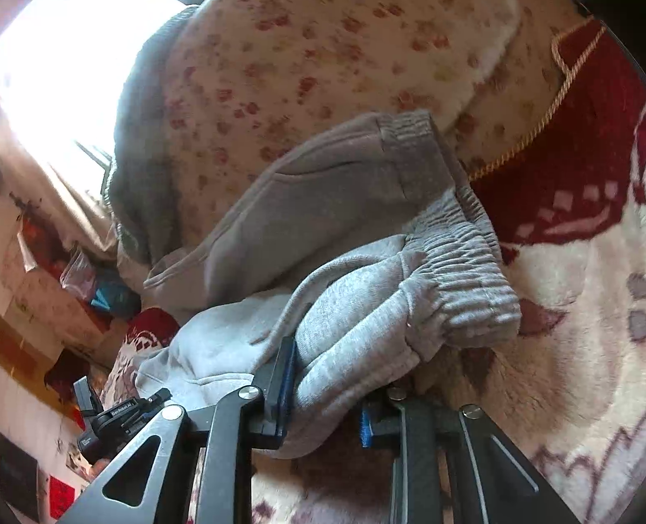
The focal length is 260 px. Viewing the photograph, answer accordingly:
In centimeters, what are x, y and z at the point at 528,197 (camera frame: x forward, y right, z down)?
(19.7, 21.6, -7.2)

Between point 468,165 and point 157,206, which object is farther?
point 157,206

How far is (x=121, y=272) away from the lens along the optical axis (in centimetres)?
79.6

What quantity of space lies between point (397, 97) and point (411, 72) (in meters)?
0.040

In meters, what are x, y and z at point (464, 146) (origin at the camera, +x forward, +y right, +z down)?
(0.227, 0.155, -0.130)

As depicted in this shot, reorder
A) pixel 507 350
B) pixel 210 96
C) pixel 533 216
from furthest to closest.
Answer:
pixel 210 96, pixel 533 216, pixel 507 350

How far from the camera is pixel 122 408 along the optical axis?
21.9cm

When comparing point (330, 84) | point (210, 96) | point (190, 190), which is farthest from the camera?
point (190, 190)

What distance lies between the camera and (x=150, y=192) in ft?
1.466

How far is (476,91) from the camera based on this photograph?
19.2 cm

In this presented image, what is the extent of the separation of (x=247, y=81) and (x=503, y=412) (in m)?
0.468

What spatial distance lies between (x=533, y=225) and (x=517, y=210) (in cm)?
2.7

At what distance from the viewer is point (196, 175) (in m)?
0.416

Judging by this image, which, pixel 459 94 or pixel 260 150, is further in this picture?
pixel 260 150

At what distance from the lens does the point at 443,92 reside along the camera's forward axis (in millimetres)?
215

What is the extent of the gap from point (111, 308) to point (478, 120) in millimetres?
1319

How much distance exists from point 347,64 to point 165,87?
1.157 feet

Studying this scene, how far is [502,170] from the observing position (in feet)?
0.712

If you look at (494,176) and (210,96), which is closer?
(494,176)

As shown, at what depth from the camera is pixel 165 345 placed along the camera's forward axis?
0.597 metres

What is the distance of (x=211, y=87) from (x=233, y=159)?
139mm

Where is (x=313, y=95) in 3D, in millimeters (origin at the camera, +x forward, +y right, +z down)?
(285, -12, -223)

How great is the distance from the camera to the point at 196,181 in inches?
16.64
